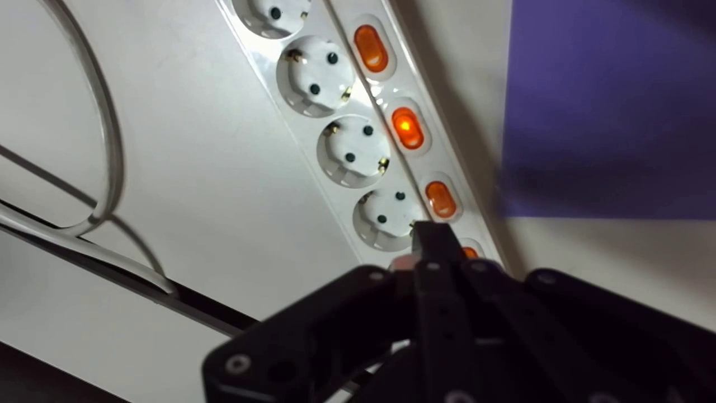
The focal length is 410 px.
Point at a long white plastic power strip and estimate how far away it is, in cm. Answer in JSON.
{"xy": [378, 175], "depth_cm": 22.6}
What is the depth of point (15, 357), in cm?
40.5
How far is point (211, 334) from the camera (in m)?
0.340
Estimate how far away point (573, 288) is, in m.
0.116
